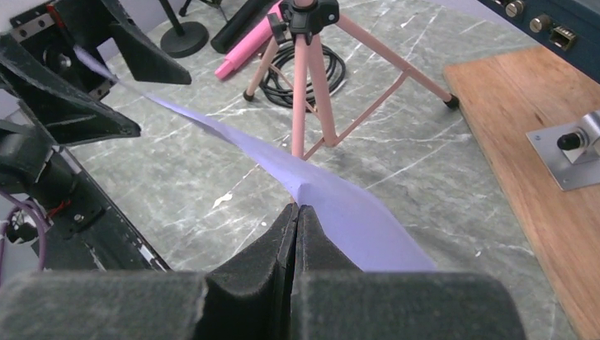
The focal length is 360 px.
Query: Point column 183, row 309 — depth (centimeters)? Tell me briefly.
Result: Measured from the camera, point column 183, row 309 is 3.2 centimetres away.
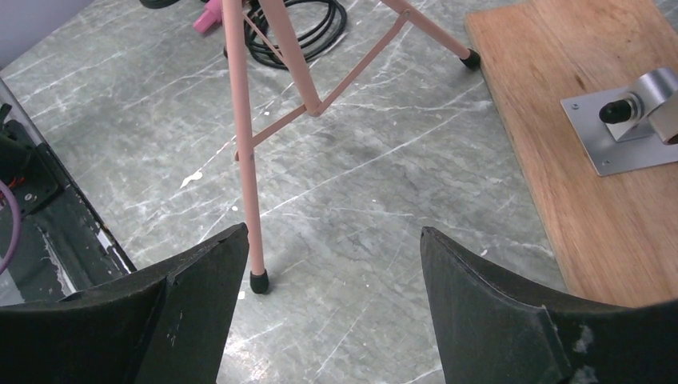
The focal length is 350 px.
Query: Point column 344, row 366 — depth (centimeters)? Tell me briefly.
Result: Measured from the camera, point column 344, row 366 is 33.4 centimetres away.
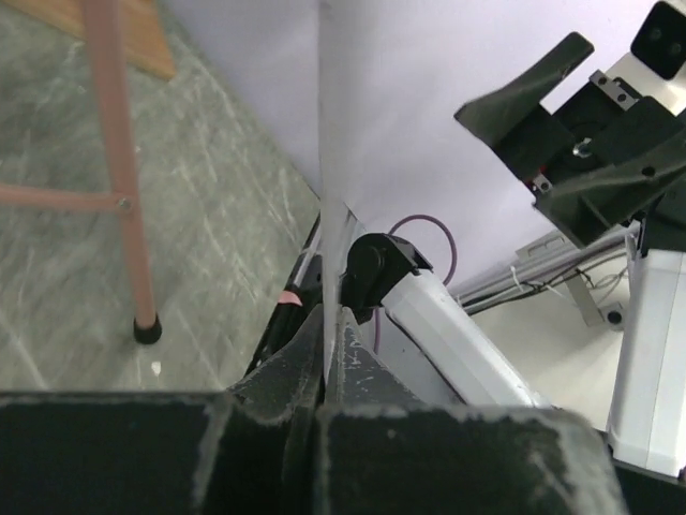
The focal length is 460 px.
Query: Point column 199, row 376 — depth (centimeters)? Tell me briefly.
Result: Measured from the camera, point column 199, row 376 is 38.6 centimetres away.
